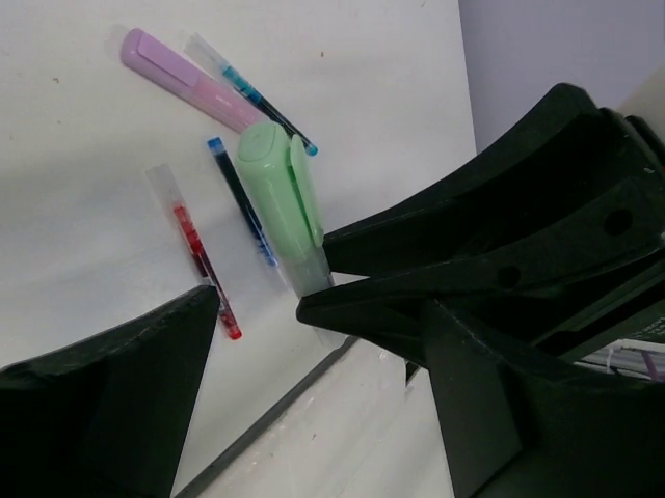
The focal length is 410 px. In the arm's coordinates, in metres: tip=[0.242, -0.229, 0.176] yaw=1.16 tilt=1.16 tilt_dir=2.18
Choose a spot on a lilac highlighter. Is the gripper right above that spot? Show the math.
Lilac highlighter: pixel (143, 54)
Going straight down, the gripper lands at: (294, 296)
Offset right in the image ≈ 0.002 m
Offset up in the image ≈ 0.138 m
Image right, in the arm's axes = (cos(yaw), sin(yaw)) = (cos(1.16), sin(1.16)) = (0.399, 0.917)
Image up, in the arm's axes = (-sin(yaw), cos(yaw)) = (-0.917, 0.399)
Move = offset right × image right + offset up × image up = 0.002 × (0.399, 0.917) + 0.138 × (-0.917, 0.399) = (-0.126, 0.057) m
Target = tip + move = (0.242, -0.229) + (-0.126, 0.057) = (0.116, -0.172) m
Distance to move = √((-0.126)² + 0.057²) = 0.138 m
Lined up (within 0.02 m)? 0.138 ≥ 0.02, so no
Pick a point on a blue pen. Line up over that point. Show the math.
Blue pen: pixel (215, 145)
Going straight down, the gripper lands at: (294, 296)
Offset right in the image ≈ 0.062 m (measured in the arm's xy plane; from this camera angle, the point appears left of the landing spot)
Offset up in the image ≈ 0.097 m
Image right, in the arm's axes = (cos(yaw), sin(yaw)) = (cos(1.16), sin(1.16)) = (0.399, 0.917)
Image up, in the arm's axes = (-sin(yaw), cos(yaw)) = (-0.917, 0.399)
Move = offset right × image right + offset up × image up = 0.062 × (0.399, 0.917) + 0.097 × (-0.917, 0.399) = (-0.064, 0.096) m
Target = tip + move = (0.242, -0.229) + (-0.064, 0.096) = (0.178, -0.133) m
Distance to move = √((-0.064)² + 0.096²) = 0.115 m
Lined up already (within 0.02 m)? 0.115 ≥ 0.02, so no
